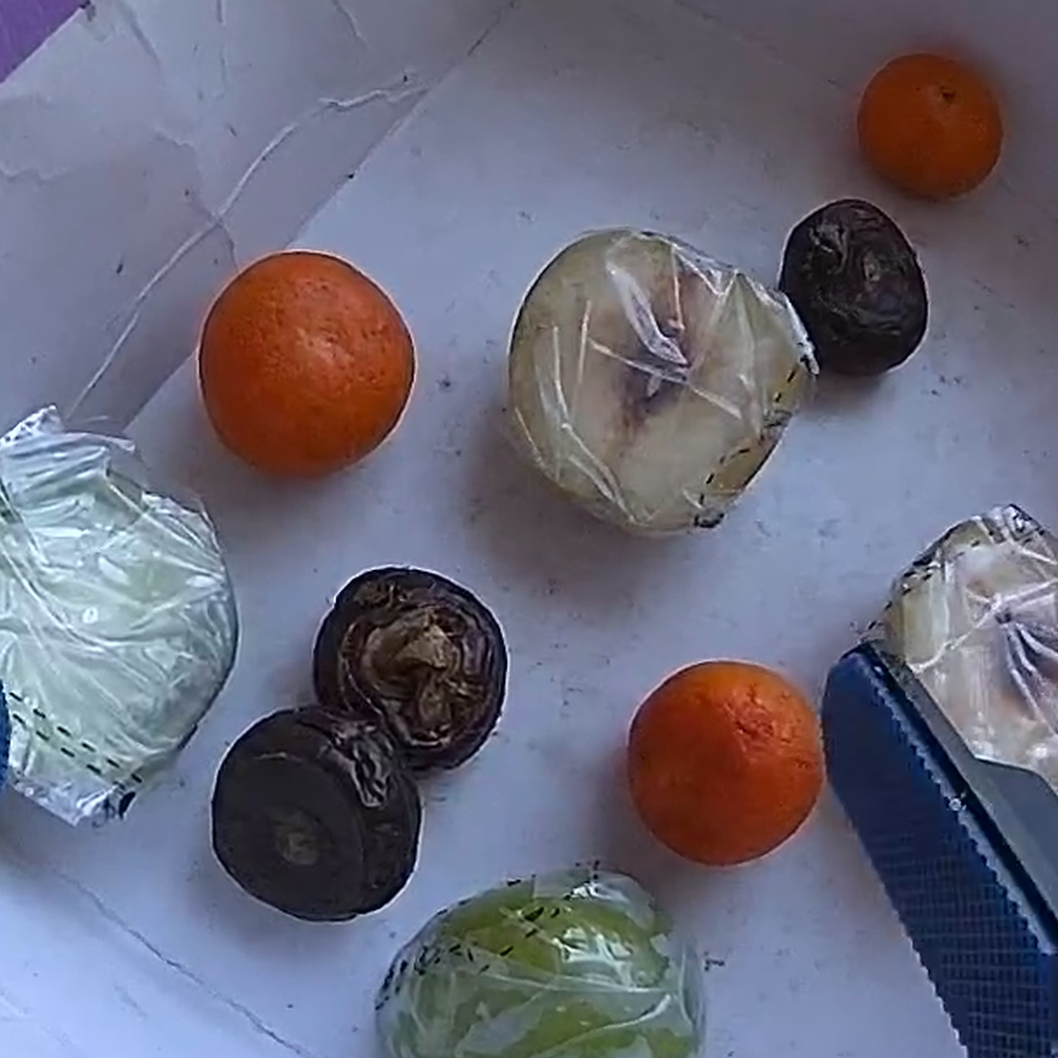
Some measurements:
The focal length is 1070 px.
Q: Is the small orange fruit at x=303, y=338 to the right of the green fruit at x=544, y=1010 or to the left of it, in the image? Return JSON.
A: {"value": "left"}
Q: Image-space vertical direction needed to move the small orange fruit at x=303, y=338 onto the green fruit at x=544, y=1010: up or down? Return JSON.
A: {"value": "down"}
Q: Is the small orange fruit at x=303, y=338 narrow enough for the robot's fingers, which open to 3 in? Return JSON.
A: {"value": true}
